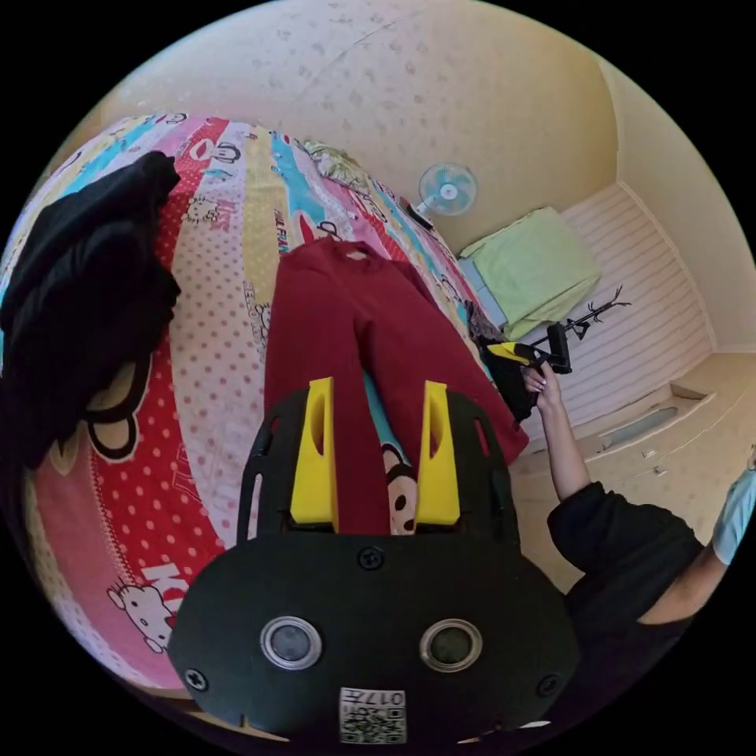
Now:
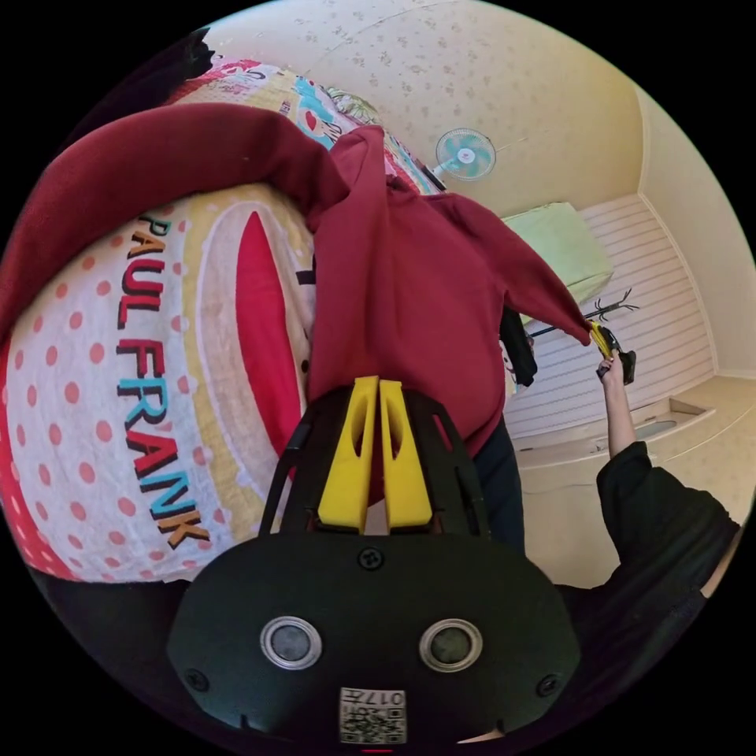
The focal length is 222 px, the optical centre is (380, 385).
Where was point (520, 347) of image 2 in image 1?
[517, 391]
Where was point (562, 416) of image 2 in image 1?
[570, 416]
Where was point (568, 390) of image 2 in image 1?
[572, 390]
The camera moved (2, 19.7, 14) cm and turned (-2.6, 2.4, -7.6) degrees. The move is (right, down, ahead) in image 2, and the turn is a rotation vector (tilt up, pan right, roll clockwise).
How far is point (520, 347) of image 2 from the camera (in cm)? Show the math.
In image 1: (517, 391)
Lens distortion: too large to triangulate
Depth ≈ 70.3 cm
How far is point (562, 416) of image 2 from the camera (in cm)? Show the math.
In image 1: (570, 416)
Lens distortion: too large to triangulate
Depth ≈ 197.1 cm
